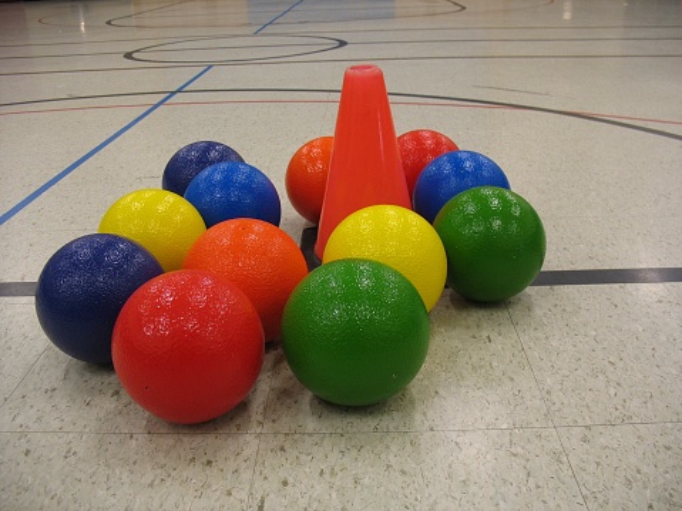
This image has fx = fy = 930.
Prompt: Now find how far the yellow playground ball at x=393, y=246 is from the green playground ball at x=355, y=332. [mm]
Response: approximately 186 millimeters

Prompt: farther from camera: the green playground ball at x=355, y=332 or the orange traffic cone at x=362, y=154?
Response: the orange traffic cone

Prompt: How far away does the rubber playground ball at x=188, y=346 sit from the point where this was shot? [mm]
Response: approximately 1004 millimeters

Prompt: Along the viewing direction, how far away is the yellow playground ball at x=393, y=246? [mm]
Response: approximately 1172 millimeters

